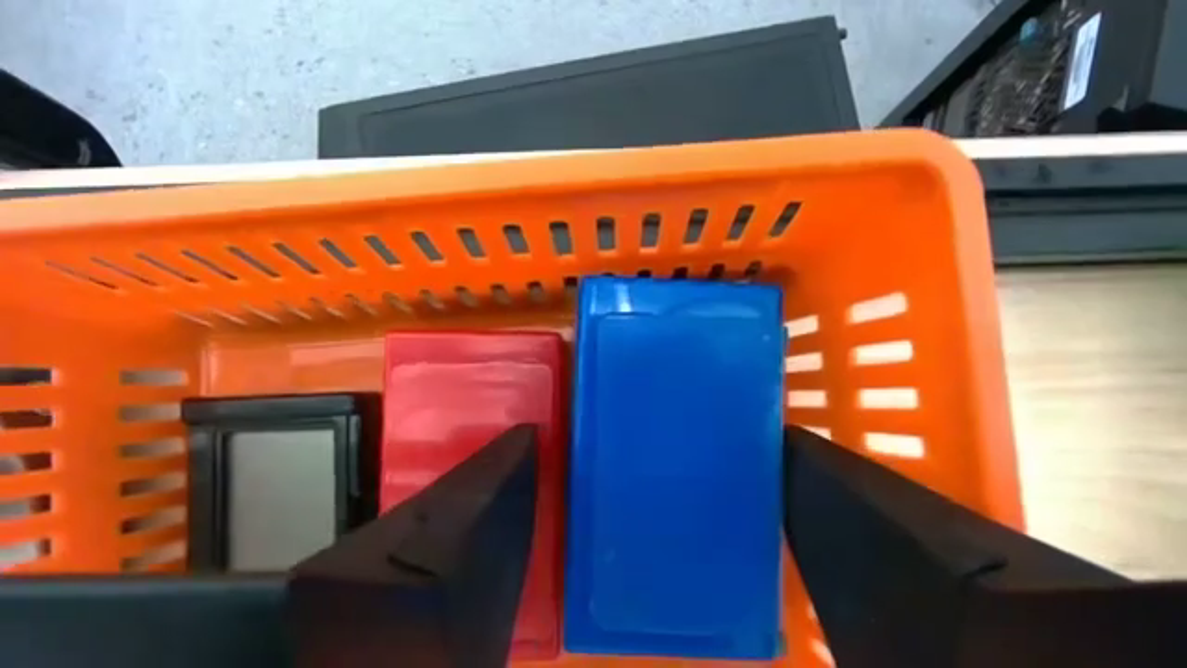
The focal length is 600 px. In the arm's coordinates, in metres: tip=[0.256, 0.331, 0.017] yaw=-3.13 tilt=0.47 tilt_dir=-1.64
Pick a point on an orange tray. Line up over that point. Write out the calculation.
Orange tray: pixel (559, 177)
Where the gripper would land: (653, 445)
Error right in the image ~ -0.017 m
Error up in the image ~ 0.036 m
Image right, in the arm's axes = (cos(yaw), sin(yaw)) = (cos(-3.13), sin(-3.13)) = (-1.000, -0.012)
Image up, in the arm's axes = (-sin(yaw), cos(yaw)) = (0.012, -1.000)
Move = error right * image right + error up * image up = -0.017 * (-1.000, -0.012) + 0.036 * (0.012, -1.000) = (0.017, -0.036) m
Goal = tip + move = (0.256, 0.331) + (0.017, -0.036) = (0.273, 0.295) m
Distance to move = sqrt(0.017**2 + (-0.036)**2) = 0.040 m
Lined up to begin with (within 0.02 m)? 0.040 >= 0.02, so no
